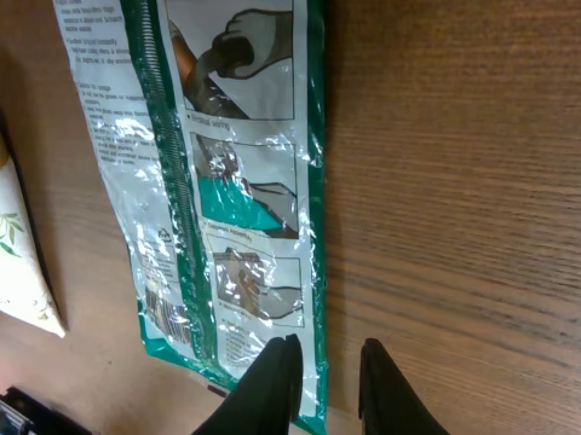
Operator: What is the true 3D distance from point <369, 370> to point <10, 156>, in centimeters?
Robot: 29 cm.
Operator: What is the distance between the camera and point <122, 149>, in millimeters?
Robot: 192 mm.
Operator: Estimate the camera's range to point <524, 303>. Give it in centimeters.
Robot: 13 cm.
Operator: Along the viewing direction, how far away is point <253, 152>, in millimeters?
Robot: 151 mm.
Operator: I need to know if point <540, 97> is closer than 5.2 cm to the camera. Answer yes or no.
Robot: No.
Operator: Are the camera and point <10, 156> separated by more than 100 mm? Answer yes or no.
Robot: Yes.
